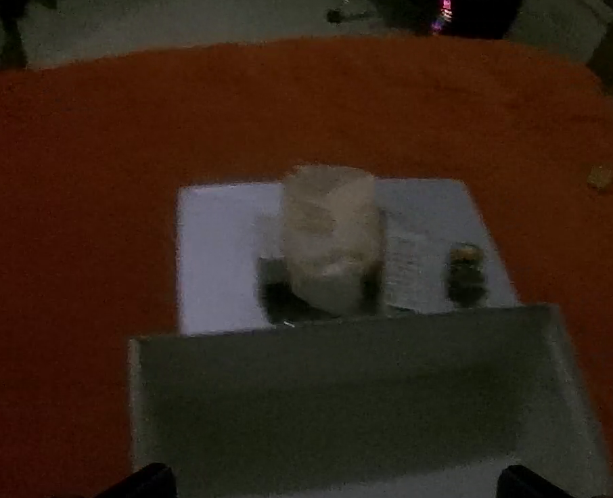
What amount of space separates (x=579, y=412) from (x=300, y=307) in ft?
0.916

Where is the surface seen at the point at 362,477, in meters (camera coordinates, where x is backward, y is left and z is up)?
(-0.424, -0.050, -0.205)

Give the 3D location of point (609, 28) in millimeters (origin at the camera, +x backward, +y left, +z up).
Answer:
(-968, -682, 562)

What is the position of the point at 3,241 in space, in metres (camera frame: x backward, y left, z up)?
(-0.562, 0.381, 0.028)

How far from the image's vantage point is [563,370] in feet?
1.270

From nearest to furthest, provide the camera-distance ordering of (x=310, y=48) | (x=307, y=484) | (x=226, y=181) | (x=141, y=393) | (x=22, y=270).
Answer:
(x=141, y=393), (x=307, y=484), (x=22, y=270), (x=226, y=181), (x=310, y=48)

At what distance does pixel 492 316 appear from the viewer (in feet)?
1.338

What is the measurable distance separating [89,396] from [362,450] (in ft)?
0.885

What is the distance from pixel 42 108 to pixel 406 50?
2.133ft

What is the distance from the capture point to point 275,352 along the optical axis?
40.2cm

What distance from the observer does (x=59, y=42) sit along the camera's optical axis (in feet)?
6.069

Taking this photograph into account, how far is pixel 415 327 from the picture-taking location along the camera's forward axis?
40.3 cm

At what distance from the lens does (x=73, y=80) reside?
78.9 cm

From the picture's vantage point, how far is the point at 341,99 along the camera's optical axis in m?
0.788

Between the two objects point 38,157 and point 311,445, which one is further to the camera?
point 38,157

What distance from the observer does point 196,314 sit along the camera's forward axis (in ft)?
1.614

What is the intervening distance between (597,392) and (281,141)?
525mm

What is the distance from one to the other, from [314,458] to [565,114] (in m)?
0.783

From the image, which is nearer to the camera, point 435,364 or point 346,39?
point 435,364

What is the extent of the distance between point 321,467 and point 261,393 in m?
0.087

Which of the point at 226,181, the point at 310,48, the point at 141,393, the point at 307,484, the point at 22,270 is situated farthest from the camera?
the point at 310,48

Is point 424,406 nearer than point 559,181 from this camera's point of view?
Yes

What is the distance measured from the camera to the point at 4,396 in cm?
43.7
